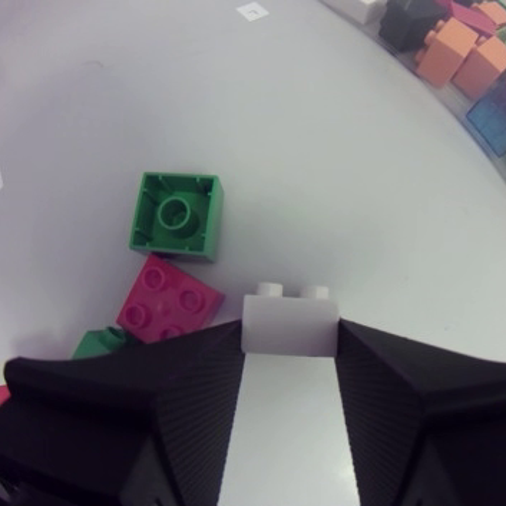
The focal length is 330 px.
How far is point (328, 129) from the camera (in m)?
0.154
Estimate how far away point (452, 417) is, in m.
0.037
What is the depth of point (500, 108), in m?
0.125
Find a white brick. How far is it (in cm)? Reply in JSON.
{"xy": [290, 304], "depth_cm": 10.0}
